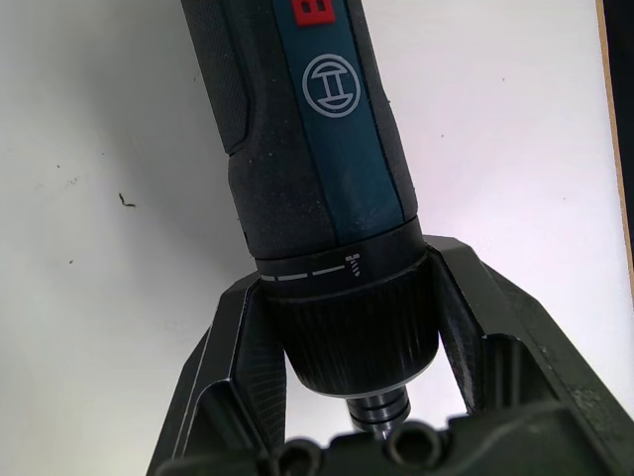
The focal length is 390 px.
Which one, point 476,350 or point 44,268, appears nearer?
point 476,350

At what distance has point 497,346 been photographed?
0.062 meters

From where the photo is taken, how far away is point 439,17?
0.113 metres

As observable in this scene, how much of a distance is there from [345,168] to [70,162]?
8.3cm

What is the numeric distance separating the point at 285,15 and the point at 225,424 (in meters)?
0.072

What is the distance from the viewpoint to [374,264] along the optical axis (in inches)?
2.95

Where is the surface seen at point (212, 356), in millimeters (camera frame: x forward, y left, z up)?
(67, 18, -21)

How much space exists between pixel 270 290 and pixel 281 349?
0.018 metres

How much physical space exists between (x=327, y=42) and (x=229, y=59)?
0.019 metres

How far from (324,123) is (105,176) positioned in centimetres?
7.2

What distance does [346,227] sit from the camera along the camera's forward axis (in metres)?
0.073

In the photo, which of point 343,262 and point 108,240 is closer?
point 343,262

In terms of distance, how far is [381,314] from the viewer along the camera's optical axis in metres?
0.078

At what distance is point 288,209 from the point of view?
7.5cm

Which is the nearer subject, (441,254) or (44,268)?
(441,254)

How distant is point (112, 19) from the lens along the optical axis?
98mm

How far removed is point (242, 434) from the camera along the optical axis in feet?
0.211

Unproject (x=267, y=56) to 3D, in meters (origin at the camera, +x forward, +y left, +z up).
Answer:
(0.071, 0.009, 0.033)

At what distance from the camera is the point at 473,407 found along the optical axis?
7.1 centimetres

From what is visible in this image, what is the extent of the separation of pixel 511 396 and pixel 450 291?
0.066ft

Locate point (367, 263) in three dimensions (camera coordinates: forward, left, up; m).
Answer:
(0.075, -0.010, -0.006)
